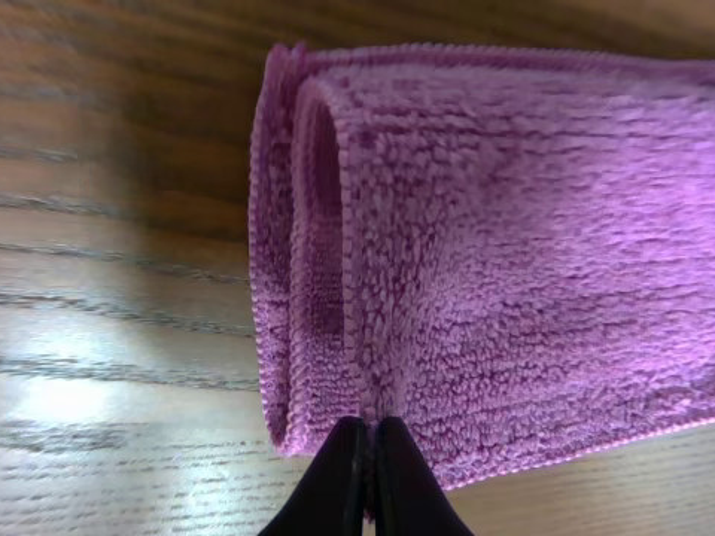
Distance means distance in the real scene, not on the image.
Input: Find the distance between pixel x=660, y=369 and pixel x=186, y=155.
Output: 0.163 meters.
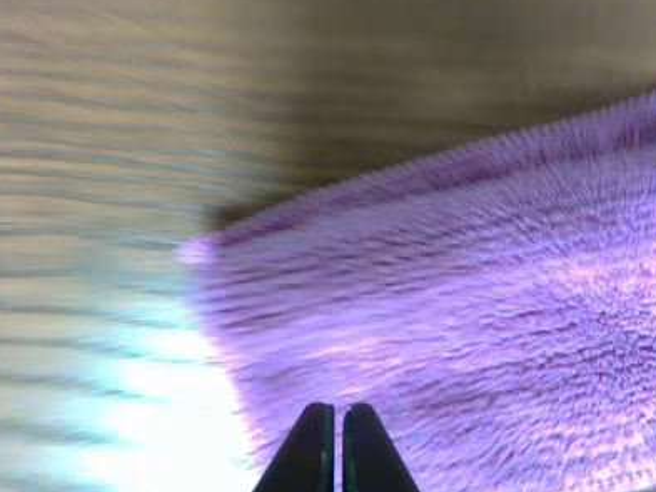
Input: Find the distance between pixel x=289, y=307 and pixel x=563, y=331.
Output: 0.079 meters.
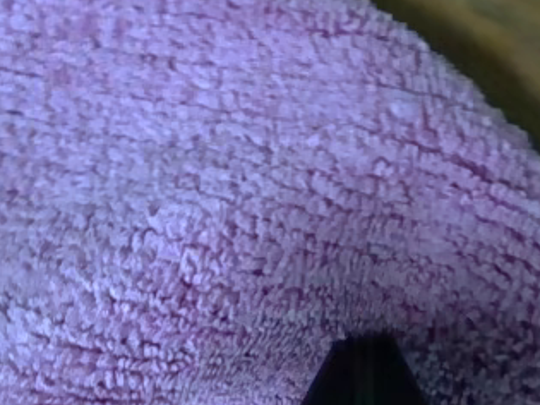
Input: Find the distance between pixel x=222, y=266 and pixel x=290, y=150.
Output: 0.024 meters.
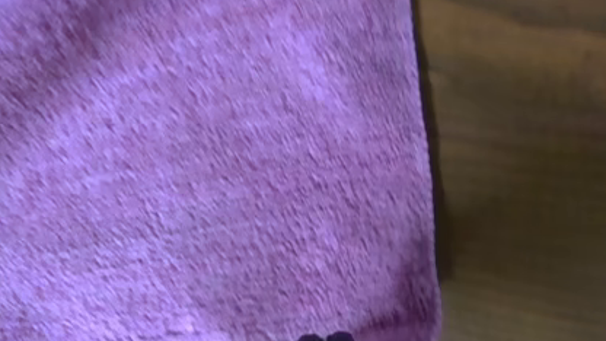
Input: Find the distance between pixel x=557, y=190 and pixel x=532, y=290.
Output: 0.029 meters.
